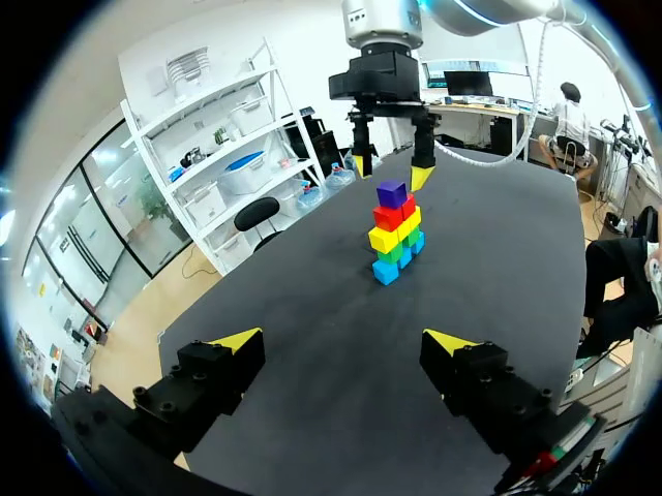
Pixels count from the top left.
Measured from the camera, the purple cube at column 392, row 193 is 27.8 centimeters away.
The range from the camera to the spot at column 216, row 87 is 102.2 centimeters.
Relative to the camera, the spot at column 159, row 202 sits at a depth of 229.6 centimeters.
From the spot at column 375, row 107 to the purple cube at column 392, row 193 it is 11.7 centimeters.
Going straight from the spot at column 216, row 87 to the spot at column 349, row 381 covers 179.6 centimeters.
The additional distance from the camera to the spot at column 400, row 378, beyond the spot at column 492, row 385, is 18.4 centimeters.
